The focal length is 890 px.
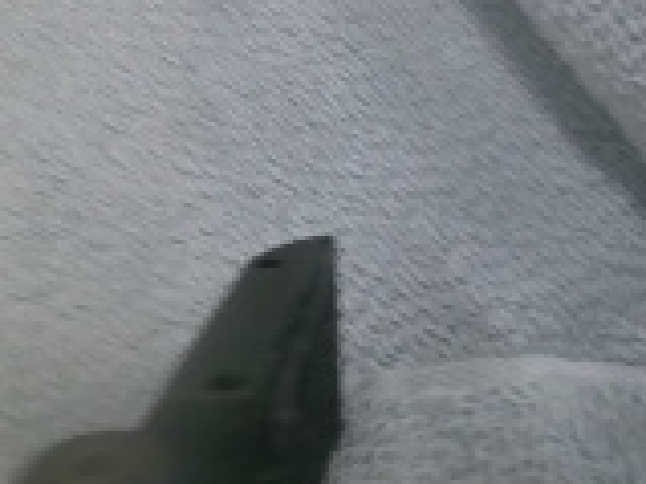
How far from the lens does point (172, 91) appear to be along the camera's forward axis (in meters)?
0.172

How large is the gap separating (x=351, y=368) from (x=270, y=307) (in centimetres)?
3.5

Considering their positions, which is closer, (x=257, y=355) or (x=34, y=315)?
(x=257, y=355)

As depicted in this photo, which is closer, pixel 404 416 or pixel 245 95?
pixel 404 416

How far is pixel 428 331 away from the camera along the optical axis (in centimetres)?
11.9

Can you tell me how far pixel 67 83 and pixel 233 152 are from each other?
0.131 ft

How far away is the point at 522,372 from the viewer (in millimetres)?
110

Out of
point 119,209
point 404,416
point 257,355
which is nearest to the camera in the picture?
point 257,355

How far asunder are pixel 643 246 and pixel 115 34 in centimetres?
11.4

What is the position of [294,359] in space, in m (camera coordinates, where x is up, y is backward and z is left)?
(-0.011, -0.081, 0.002)

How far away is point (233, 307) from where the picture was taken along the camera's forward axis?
8.9cm

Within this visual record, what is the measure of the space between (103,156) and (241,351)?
0.317 feet

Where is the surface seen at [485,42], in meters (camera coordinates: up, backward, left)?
(0.036, -0.157, -0.029)

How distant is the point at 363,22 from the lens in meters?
0.168

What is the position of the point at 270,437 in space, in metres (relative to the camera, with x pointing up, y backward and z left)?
(-0.016, -0.073, 0.004)

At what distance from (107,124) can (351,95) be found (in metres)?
0.046

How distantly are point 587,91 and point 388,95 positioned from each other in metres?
0.037

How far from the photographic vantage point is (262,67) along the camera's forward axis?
6.69 inches

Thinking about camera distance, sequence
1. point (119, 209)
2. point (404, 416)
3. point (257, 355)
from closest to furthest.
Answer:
point (257, 355) < point (404, 416) < point (119, 209)

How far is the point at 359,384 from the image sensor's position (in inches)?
4.61

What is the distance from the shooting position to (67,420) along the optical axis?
129mm

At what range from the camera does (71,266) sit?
0.498ft

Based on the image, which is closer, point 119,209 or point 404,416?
point 404,416
